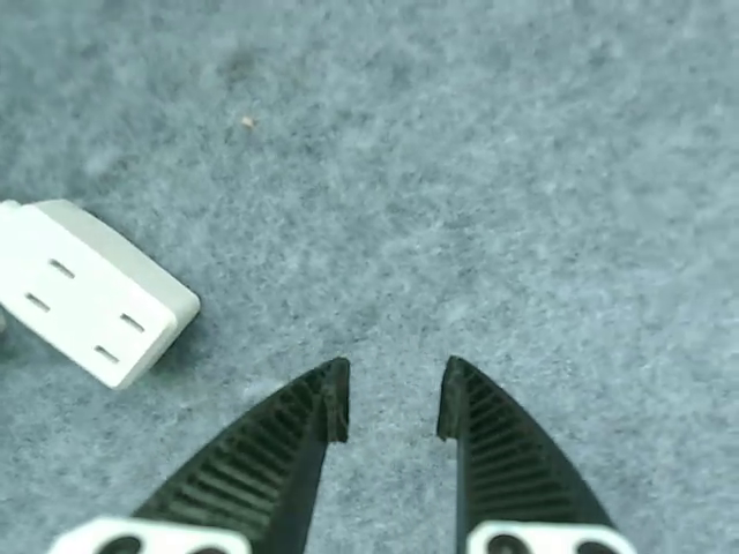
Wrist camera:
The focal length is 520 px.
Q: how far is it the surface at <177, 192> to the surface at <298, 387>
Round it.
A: 7 cm.
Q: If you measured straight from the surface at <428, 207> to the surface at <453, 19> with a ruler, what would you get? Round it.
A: 5 cm.
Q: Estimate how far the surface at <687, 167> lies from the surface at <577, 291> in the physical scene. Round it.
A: 4 cm.
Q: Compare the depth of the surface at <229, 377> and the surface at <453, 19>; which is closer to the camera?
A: The surface at <453, 19>.
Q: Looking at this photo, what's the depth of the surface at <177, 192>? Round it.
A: 15 cm.
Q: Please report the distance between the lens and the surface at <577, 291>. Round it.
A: 15 cm.
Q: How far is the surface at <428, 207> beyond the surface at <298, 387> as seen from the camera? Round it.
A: 3 cm.
